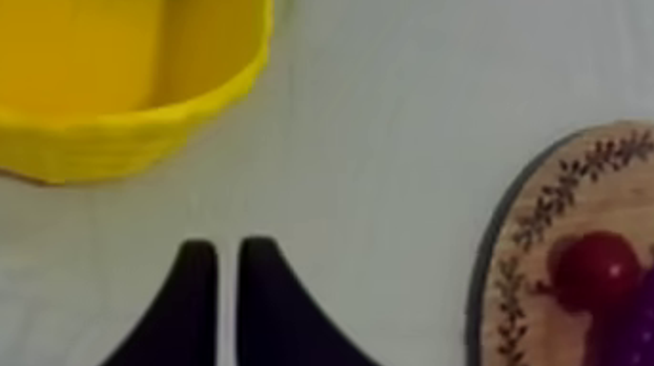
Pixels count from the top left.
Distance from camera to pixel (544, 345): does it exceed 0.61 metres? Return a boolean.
false
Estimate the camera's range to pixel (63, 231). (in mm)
402
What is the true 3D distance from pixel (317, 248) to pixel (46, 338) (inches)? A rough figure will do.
6
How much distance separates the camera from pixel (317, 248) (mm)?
435
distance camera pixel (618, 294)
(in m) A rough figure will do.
0.44
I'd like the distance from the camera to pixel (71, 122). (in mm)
302
